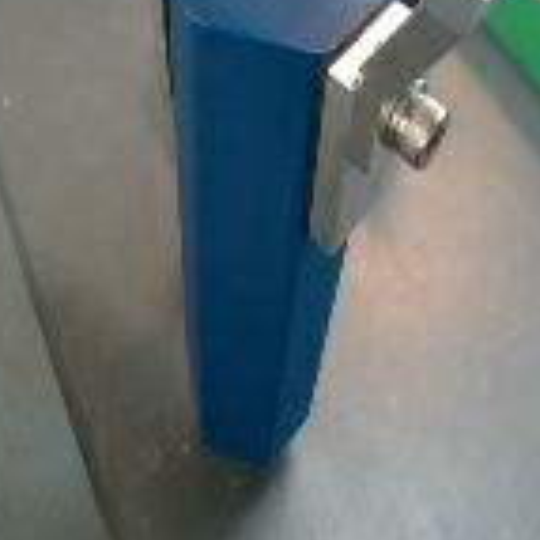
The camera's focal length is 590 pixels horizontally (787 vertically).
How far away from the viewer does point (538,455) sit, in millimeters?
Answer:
about 265 millimeters
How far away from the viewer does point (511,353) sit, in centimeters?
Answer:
about 29 centimeters
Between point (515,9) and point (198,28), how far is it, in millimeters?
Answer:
about 322 millimeters
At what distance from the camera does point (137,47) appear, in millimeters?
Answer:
about 377 millimeters
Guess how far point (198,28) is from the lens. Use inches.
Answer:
about 5 inches
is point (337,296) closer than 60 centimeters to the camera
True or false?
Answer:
true
